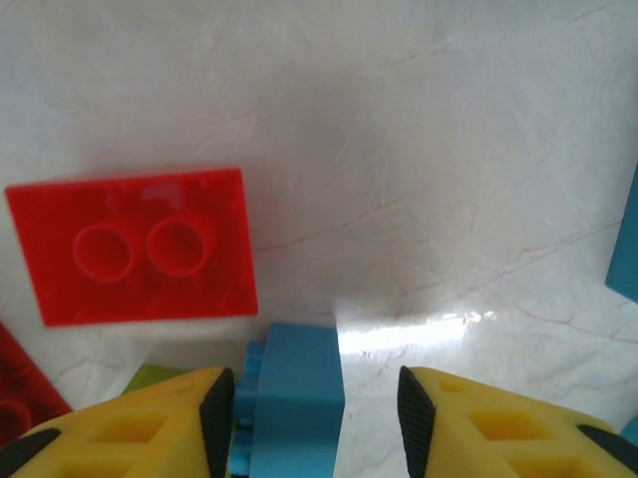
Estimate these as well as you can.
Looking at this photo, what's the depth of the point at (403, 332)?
approximately 11.2 centimeters
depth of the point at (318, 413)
approximately 8.3 centimeters
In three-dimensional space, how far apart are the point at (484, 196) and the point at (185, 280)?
approximately 7.7 centimeters
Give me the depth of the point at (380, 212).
approximately 10.3 centimeters
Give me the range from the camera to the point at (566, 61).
approximately 9.2 centimeters
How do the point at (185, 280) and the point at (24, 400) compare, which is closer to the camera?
the point at (185, 280)
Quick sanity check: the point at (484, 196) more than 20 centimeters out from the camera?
no
